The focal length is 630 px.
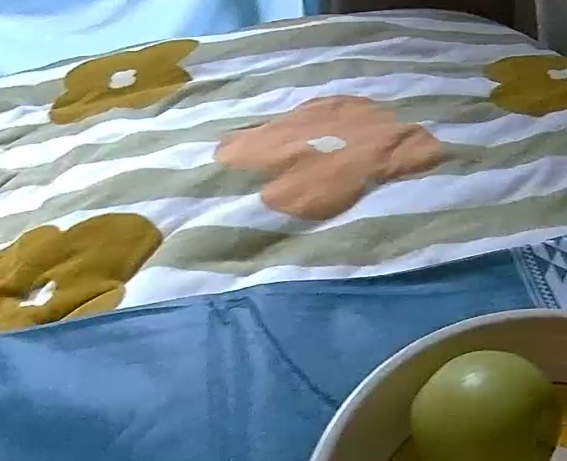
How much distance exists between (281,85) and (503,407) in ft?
2.774

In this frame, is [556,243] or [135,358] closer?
[135,358]

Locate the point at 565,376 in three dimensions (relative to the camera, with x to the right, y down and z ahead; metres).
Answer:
(0.125, 0.058, 0.249)

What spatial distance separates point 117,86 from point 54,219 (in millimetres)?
398

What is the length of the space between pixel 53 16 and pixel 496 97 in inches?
42.07

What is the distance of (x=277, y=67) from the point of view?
104.2 cm

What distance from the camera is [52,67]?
120.9cm

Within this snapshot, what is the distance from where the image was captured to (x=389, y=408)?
9.17 inches

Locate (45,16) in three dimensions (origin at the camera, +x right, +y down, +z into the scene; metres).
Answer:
(-0.569, -0.554, 1.414)

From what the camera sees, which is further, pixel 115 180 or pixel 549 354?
pixel 115 180

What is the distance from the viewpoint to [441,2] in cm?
137.0

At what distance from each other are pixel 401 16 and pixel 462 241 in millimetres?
723

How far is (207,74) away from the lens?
1055 millimetres

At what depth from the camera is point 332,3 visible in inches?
54.85

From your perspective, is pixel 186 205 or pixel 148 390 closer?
pixel 148 390

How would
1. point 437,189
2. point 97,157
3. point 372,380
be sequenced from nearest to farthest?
point 372,380, point 437,189, point 97,157

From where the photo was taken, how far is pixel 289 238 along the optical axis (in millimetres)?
704

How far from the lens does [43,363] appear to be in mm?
308

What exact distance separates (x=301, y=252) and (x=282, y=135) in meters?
0.237

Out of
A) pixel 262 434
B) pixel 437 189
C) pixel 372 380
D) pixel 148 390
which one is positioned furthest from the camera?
pixel 437 189

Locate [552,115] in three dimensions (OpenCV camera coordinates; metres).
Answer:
(0.383, -0.175, 0.826)

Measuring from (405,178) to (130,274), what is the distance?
0.348m

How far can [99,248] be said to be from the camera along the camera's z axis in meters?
0.704
